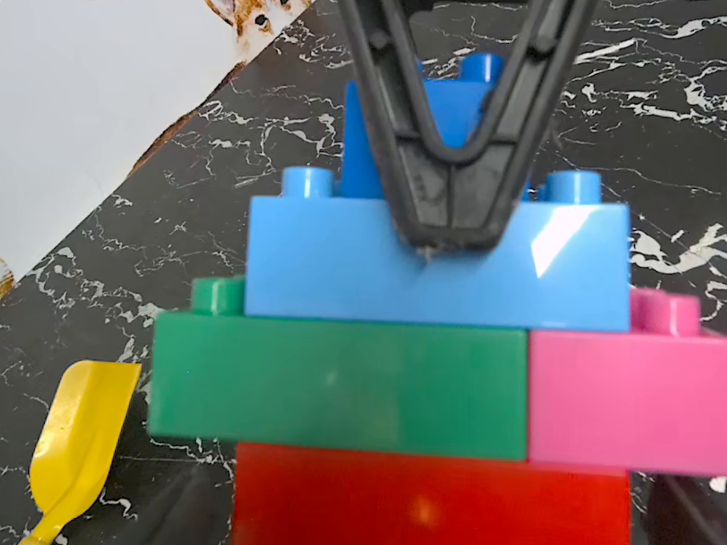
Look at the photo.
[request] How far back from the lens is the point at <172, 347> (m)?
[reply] Somewhere near 0.096 meters.
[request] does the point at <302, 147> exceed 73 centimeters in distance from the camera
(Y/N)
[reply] N
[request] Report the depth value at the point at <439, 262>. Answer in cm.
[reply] Depth: 8.5 centimeters.
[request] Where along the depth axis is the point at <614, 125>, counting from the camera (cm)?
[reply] About 36.6 centimeters from the camera.
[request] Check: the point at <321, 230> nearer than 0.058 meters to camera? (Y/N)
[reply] N
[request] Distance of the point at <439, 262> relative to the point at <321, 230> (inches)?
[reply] That's roughly 0.8 inches.
